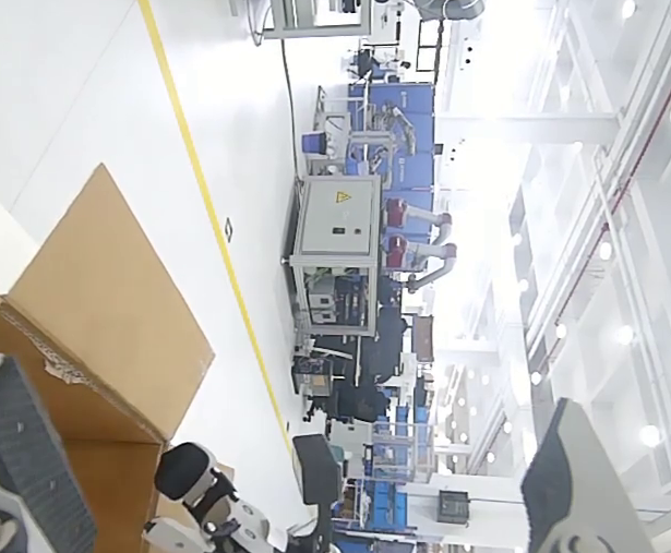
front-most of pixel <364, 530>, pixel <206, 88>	pixel <206, 88>
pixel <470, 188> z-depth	7.23 m
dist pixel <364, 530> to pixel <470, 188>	4.72 m
